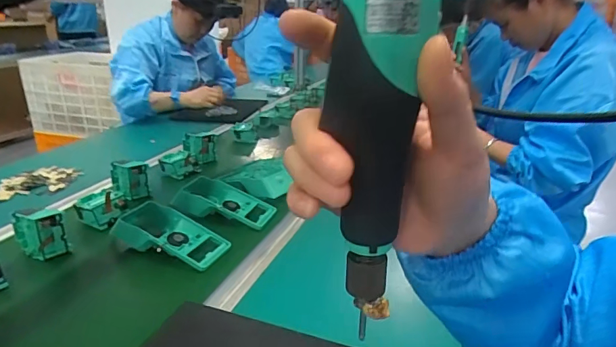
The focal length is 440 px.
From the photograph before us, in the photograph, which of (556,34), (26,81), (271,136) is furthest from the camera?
(26,81)

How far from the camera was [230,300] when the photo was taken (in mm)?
591

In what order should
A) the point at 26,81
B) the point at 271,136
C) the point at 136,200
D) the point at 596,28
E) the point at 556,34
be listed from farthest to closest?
the point at 26,81, the point at 271,136, the point at 556,34, the point at 596,28, the point at 136,200

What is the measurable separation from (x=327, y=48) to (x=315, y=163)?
0.199 feet

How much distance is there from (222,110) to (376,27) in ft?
4.420

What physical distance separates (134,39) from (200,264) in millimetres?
985

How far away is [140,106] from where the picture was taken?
1.370 metres

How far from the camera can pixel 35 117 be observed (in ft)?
7.553

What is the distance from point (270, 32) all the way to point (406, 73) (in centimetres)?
272.6

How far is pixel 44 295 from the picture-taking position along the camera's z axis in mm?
613

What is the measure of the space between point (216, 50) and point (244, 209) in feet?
3.451

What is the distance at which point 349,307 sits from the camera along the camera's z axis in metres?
0.579

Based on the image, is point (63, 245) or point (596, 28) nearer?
point (63, 245)

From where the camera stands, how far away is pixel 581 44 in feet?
3.224

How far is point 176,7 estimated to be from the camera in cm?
141.6

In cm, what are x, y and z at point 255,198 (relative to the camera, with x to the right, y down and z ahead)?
(-10.1, 4.9, 84.7)

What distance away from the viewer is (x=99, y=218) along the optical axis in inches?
30.41

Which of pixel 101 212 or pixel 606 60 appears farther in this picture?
pixel 606 60

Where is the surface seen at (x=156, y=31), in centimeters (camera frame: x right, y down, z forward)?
(-49.4, -46.3, 141.8)

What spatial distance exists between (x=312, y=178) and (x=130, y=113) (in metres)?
1.352

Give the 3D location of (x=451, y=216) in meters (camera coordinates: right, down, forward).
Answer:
(0.080, 0.024, 0.244)

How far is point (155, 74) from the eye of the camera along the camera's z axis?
4.676ft

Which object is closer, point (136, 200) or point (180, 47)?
point (136, 200)
